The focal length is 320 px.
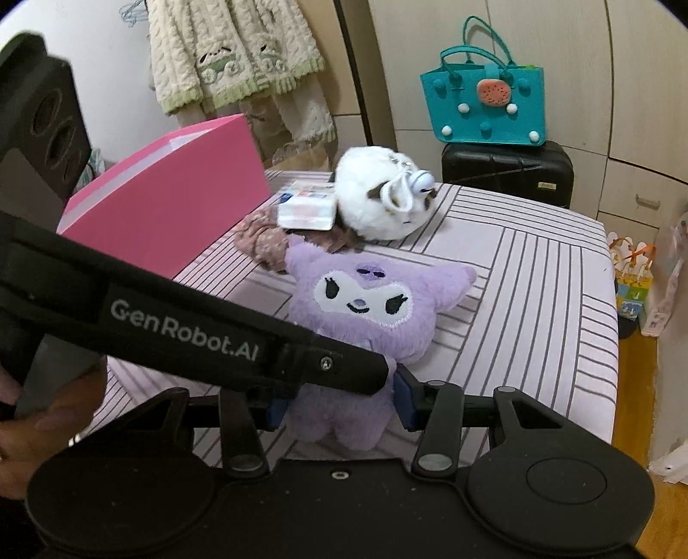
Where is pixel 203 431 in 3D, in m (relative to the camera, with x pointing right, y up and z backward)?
(-0.077, -0.075, -0.159)

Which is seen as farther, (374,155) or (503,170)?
(503,170)

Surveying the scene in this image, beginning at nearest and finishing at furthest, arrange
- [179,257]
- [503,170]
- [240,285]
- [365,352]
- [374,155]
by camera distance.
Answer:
1. [365,352]
2. [374,155]
3. [240,285]
4. [179,257]
5. [503,170]

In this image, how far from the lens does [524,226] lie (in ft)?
0.787

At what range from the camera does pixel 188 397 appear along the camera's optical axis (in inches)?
3.45

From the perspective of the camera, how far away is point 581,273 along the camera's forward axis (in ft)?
0.622

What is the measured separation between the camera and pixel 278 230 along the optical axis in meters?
0.230

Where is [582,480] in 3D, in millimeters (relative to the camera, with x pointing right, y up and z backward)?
(45, -34, -39)

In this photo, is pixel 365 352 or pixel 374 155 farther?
pixel 374 155

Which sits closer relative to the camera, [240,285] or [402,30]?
[240,285]

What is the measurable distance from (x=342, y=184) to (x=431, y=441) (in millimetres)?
212

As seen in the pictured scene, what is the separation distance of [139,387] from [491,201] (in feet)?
1.128

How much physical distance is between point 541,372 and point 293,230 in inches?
7.64

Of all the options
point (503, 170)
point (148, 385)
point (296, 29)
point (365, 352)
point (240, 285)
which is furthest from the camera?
point (296, 29)

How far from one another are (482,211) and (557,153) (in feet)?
1.968

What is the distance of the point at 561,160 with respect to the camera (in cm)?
58.3

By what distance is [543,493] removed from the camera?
0.129ft

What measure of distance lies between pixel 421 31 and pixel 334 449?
1.004 m

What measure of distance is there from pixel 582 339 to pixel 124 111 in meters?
1.651

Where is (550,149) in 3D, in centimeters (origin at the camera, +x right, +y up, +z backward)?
(53.5, 37.6, -61.7)

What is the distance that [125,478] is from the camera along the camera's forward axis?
0.044m

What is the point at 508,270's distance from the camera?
208 mm

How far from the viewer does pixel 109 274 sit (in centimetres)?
4.9
